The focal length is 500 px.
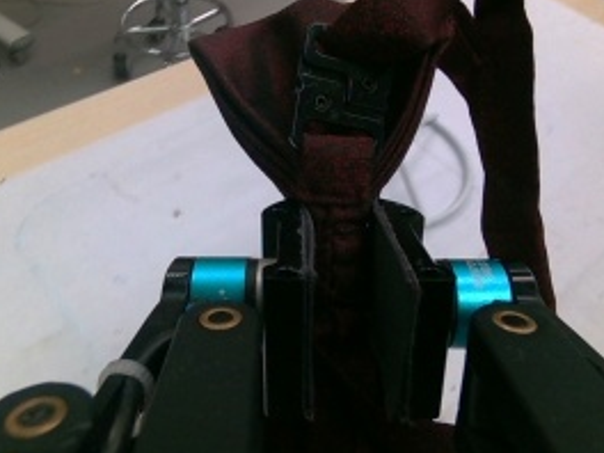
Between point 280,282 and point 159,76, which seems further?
point 159,76

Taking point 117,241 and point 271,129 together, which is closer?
point 271,129

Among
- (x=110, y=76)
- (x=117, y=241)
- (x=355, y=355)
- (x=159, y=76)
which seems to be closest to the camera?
(x=355, y=355)

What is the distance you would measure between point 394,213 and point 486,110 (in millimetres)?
55

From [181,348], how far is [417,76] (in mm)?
82

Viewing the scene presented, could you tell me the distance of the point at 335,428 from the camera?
0.101m

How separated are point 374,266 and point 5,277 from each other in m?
0.268

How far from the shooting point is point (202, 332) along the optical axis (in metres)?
0.068

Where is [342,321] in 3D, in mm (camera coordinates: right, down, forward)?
(8, 20, 107)

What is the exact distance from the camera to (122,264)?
306 millimetres

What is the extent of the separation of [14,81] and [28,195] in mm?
1246

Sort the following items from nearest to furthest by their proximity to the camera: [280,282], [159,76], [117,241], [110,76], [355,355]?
[280,282] < [355,355] < [117,241] < [159,76] < [110,76]

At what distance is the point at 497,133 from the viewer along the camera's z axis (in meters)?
0.145

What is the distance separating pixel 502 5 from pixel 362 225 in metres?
0.069

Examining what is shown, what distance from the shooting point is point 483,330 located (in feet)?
0.233

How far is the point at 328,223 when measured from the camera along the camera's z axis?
4.26 inches

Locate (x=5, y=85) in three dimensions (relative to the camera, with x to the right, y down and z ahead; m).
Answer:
(-0.814, -0.387, 1.332)

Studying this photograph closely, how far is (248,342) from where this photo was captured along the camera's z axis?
6.7 cm

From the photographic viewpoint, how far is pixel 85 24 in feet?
5.024

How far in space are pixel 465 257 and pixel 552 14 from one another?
36.8 cm

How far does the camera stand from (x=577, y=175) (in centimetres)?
40.0

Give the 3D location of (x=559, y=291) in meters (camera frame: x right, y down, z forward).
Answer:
(0.169, 0.043, 0.329)

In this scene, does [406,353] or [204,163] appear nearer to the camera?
[406,353]
